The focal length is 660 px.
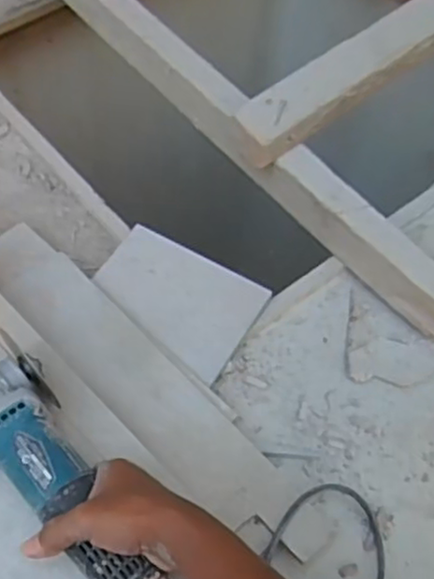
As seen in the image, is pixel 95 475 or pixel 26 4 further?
pixel 26 4

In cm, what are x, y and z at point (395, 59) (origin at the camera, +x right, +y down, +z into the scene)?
(20.7, -26.3, 84.1)

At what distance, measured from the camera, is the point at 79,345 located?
69.0 cm

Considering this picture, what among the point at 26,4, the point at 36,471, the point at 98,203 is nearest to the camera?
the point at 36,471

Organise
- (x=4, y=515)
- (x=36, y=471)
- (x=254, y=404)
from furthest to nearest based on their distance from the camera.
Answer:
1. (x=254, y=404)
2. (x=4, y=515)
3. (x=36, y=471)

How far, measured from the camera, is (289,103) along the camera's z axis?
30.69 inches

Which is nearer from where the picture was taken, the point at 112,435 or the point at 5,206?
the point at 112,435

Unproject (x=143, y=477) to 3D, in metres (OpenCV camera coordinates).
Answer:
(-0.055, 0.141, 0.476)

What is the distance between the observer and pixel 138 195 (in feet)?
5.33

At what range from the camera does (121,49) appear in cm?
92.9

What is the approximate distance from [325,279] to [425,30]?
0.32 m

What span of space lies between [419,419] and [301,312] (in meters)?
0.18

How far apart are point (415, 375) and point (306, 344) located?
0.401 feet

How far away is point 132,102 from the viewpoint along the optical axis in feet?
5.01

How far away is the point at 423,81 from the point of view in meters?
1.46

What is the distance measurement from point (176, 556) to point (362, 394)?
0.35m

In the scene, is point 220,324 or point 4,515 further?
point 220,324

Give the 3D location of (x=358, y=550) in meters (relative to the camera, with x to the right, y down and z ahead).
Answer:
(0.138, 0.252, 0.614)

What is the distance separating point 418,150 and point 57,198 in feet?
3.08

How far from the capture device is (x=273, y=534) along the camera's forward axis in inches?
22.94

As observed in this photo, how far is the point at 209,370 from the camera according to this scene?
2.303ft

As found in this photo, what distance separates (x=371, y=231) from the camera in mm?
734

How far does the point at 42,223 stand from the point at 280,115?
313 mm
